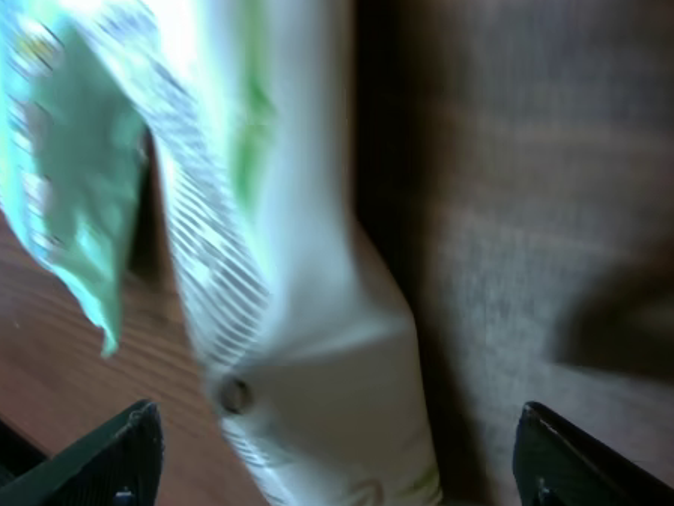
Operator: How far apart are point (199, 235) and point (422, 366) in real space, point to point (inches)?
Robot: It comes to 2.6 inches.
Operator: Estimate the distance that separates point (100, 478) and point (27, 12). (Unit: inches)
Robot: Close to 3.8 inches.
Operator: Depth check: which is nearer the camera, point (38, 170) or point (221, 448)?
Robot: That would be point (38, 170).
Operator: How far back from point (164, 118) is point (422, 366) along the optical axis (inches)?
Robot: Point (422, 366) sits 1.5 inches further back.
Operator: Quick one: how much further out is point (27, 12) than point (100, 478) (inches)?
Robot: That's about 1.2 inches.
